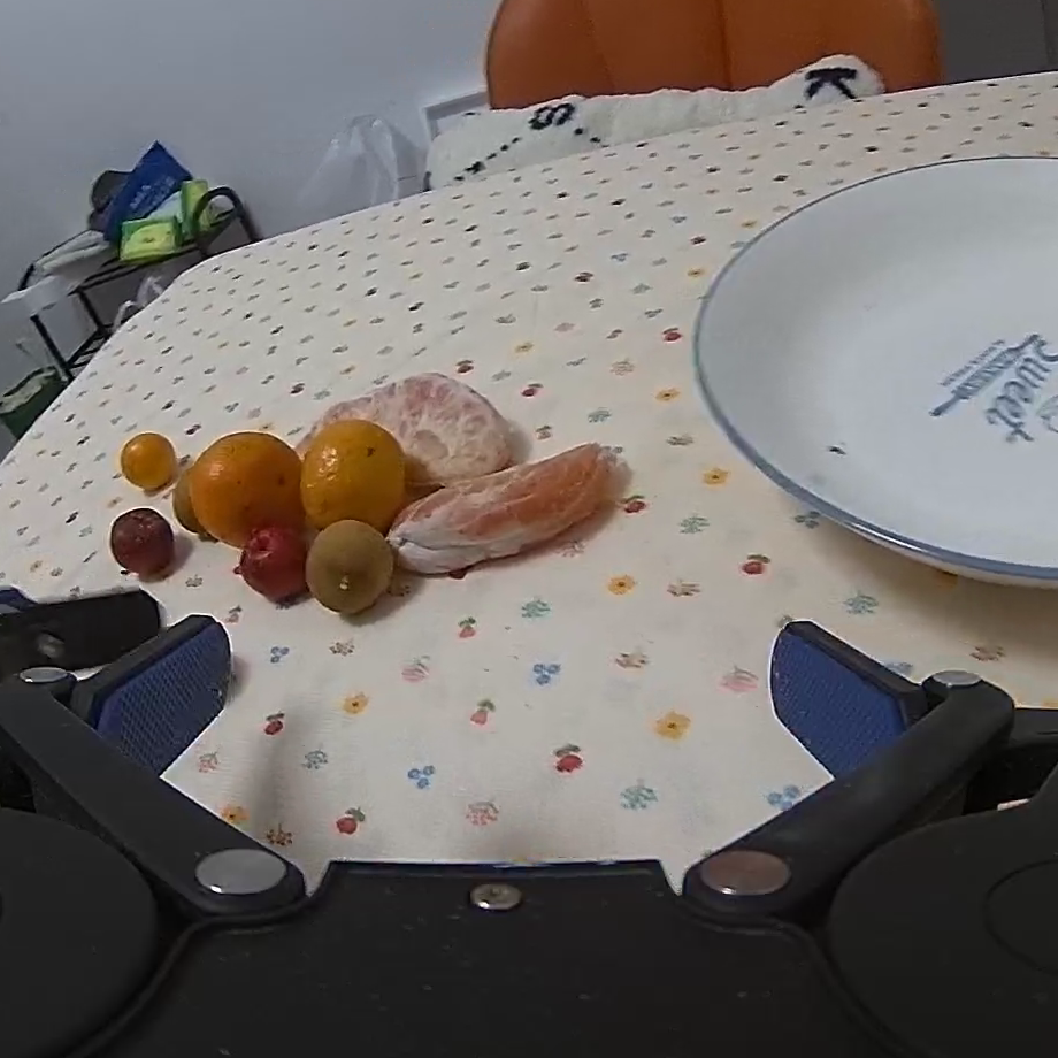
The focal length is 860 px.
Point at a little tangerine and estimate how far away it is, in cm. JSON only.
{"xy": [243, 483], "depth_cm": 28.3}
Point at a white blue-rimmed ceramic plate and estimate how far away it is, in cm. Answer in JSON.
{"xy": [1010, 369], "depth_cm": 23.9}
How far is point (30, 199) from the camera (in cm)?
206.9
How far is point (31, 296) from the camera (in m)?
1.933
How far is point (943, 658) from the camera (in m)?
0.179
